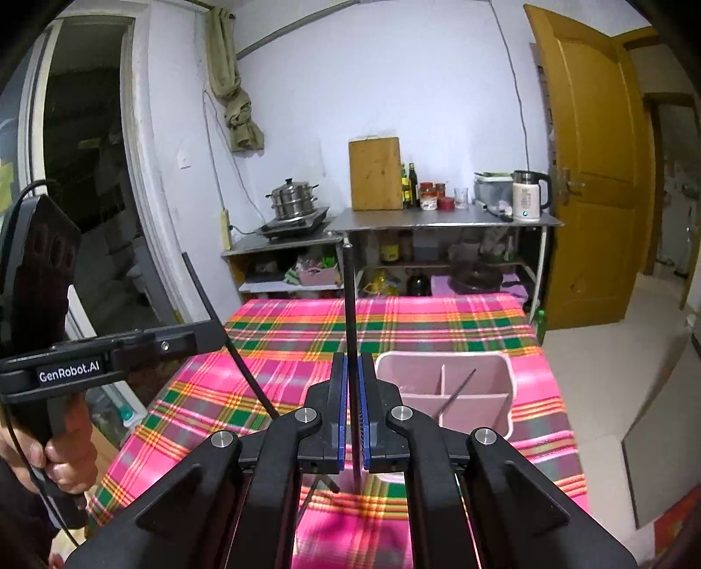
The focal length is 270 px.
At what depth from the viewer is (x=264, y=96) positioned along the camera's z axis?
137.8 cm

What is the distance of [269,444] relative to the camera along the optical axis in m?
0.064

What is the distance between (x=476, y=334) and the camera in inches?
19.75

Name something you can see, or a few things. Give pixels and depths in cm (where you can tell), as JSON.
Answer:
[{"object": "upright black chopstick", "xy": [348, 298]}, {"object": "yellow door", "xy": [592, 175]}, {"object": "holder", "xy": [508, 420], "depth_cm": 21.5}]

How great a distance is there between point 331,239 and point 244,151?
1.010 m

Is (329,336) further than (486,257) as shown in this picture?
No

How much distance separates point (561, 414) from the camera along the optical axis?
0.280 m

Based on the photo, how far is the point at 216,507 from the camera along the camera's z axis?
42 millimetres

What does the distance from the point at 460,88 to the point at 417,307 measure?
143.6cm

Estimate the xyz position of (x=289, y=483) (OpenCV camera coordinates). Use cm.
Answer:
(-1.4, 4.5, 5.2)

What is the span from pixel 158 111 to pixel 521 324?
1.696 metres

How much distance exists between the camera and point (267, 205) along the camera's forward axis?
1.765 metres

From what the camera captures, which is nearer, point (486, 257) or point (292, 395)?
point (292, 395)

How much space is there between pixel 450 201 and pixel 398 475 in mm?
1430

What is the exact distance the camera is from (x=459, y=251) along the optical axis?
149.2cm

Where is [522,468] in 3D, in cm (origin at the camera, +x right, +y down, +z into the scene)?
(4.6, 4.6, 4.9)

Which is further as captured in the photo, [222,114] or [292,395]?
[222,114]

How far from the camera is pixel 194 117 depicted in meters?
1.092
